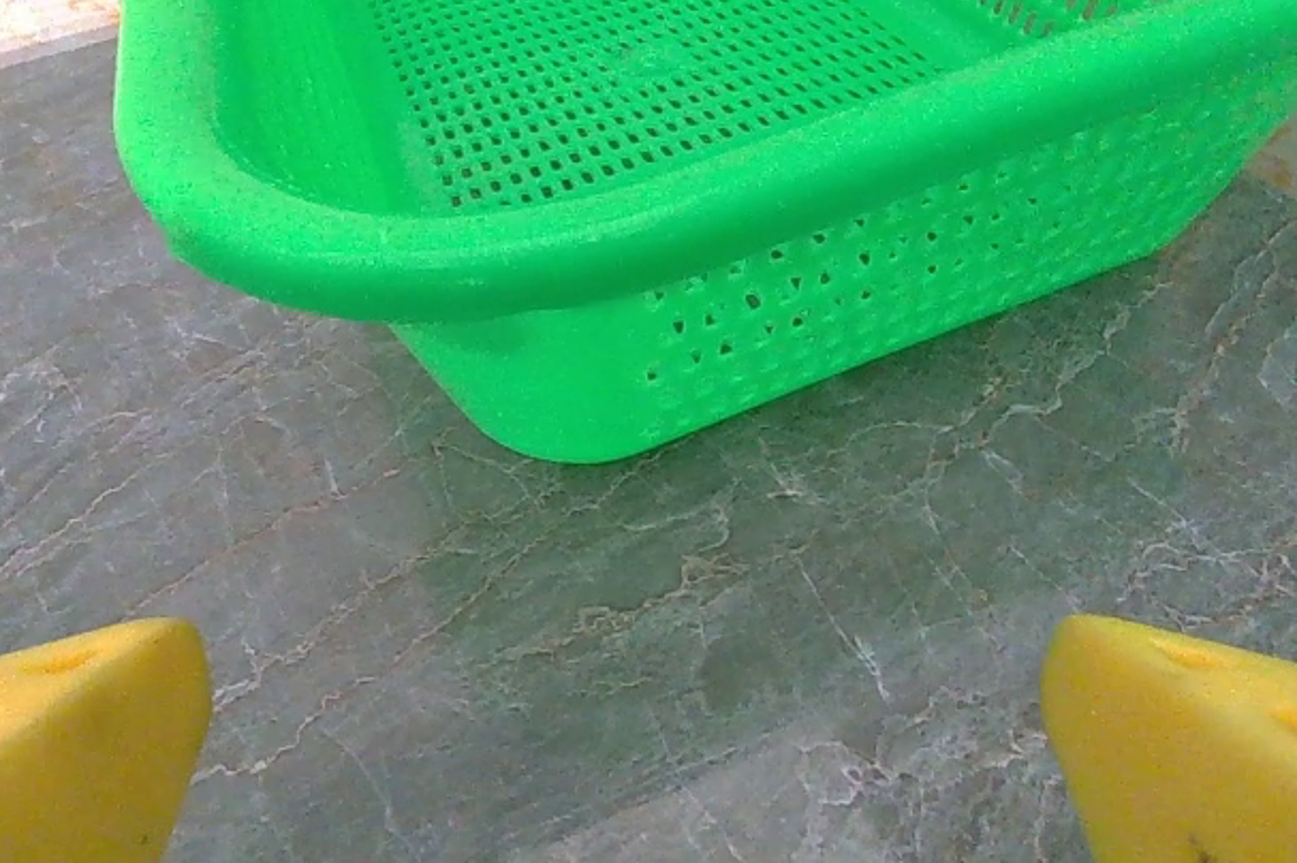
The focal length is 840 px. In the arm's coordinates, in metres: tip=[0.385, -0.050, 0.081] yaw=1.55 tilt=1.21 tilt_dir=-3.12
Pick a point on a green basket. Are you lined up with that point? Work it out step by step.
Green basket: at (667, 127)
Going straight down, the gripper lands at: (672, 815)
Gap right in the picture ≈ 0.009 m
Gap up in the picture ≈ 0.199 m
Picture right, in the arm's axes = (cos(yaw), sin(yaw)) = (cos(1.55), sin(1.55)) = (0.021, 1.000)
Picture up, in the arm's axes = (-sin(yaw), cos(yaw)) = (-1.000, 0.021)
Move = gap right * picture right + gap up * picture up = 0.009 * (0.021, 1.000) + 0.199 * (-1.000, 0.021) = (-0.199, 0.013) m
Target = tip + move = (0.385, -0.050) + (-0.199, 0.013) = (0.186, -0.037) m
Distance to move = sqrt((-0.199)^2 + 0.013^2) = 0.199 m
Lined up (within 0.02 m)? 0.199 >= 0.02, so no
